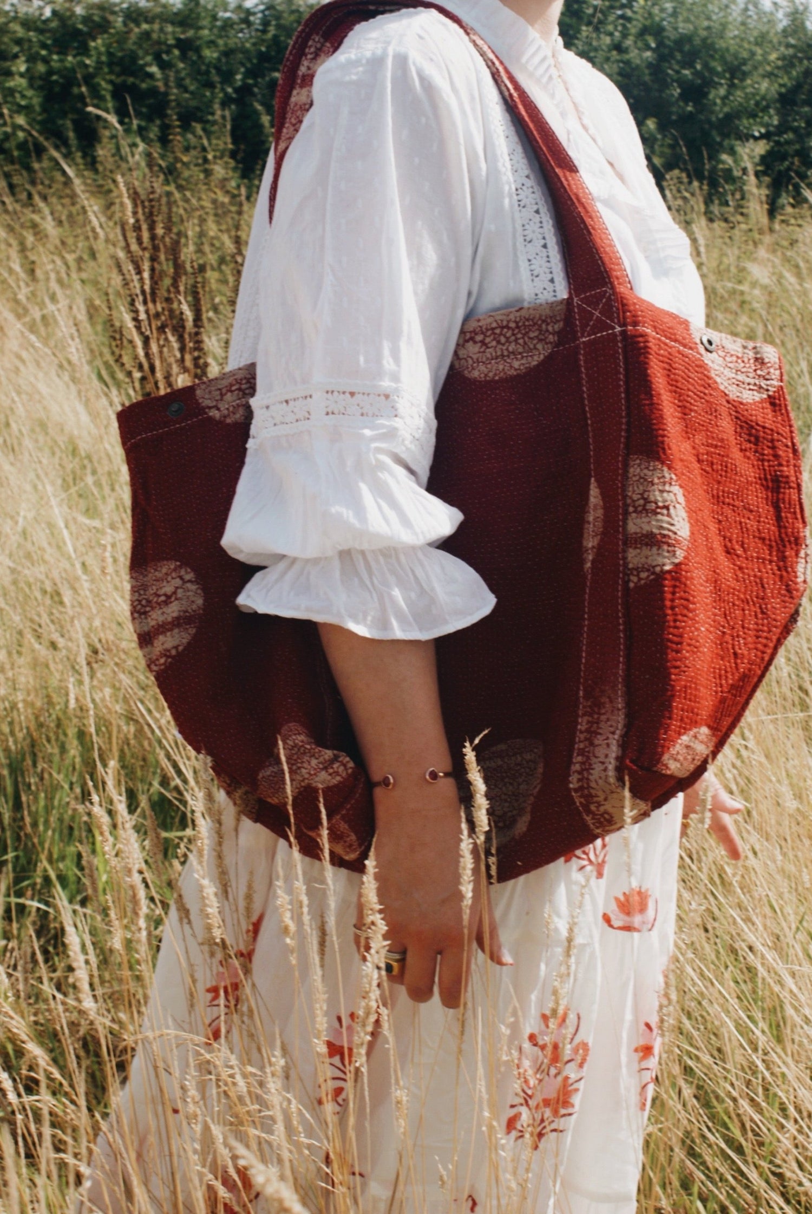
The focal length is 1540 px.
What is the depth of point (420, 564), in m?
1.09
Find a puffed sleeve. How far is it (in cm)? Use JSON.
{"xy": [363, 350], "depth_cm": 105.6}
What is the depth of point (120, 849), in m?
1.11
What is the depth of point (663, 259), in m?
1.22
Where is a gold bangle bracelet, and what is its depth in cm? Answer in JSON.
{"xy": [427, 776], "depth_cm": 109.3}
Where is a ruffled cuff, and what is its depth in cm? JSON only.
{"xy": [373, 593], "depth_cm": 108.0}
